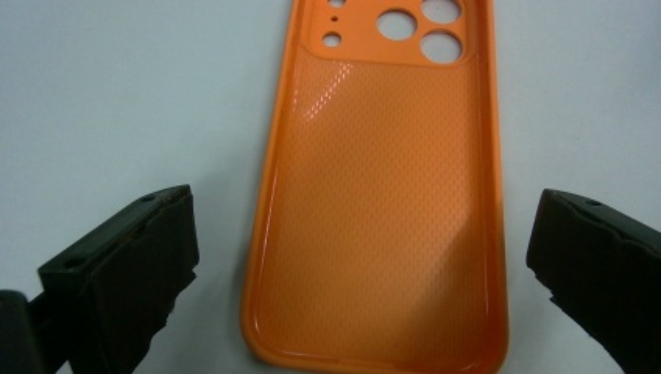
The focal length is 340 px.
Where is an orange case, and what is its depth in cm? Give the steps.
Pixel: (374, 296)
Endpoints: (261, 186), (499, 186)
Size in pixels = 499 - 261 = 238 px
Real size ~ 7.9 cm
Distance from the camera = focal length * real size / size in pixels = 340 * 7.9 / 238 = 11.3 cm
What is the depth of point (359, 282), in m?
0.106
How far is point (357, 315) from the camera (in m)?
0.103
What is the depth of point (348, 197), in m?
0.115
